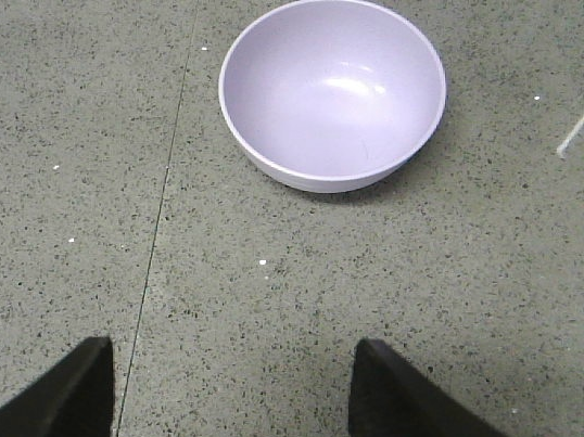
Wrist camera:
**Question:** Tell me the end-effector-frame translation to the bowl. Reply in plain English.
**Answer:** Shift 7.0 cm to the right, 3.4 cm up and 28.8 cm forward.

